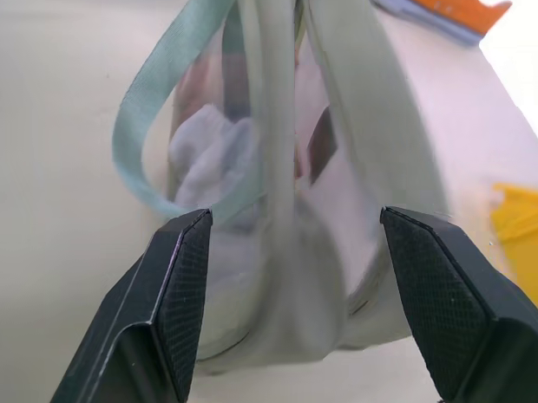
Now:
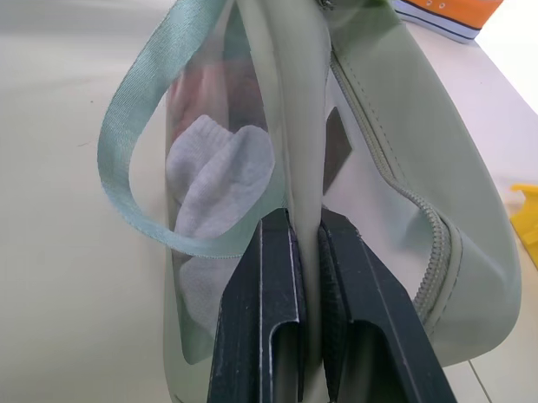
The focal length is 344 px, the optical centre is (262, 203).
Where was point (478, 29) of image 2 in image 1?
[482, 35]
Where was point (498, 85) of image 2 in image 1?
[495, 91]
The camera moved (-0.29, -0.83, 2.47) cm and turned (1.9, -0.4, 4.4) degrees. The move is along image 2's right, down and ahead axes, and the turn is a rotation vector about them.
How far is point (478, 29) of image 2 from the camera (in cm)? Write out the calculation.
In image 1: (482, 35)
Lens distortion: small
With the camera's turn undone = (482, 35) rotated by (-1.9, 0.4, -4.4) degrees = (469, 32)
Parallax in x = 469 - 478 = -9 px, too small to triangulate
Estimated depth ~ 62.7 cm
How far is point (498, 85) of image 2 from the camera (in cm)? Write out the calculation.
In image 1: (495, 91)
Lens distortion: small
With the camera's turn undone = (495, 91) rotated by (-1.9, 0.4, -4.4) degrees = (487, 86)
Parallax in x = 487 - 498 = -11 px
Pixels from centre = 487 - 262 = 225 px
Depth = (focal length * move right - pixels from centre * move ahead) / parallax = (344 * (-0.29) - 225 * 2.47) / (-11) = (-99.76 - 555.75) / (-11) = -655.51 / (-11) = 59.6 cm
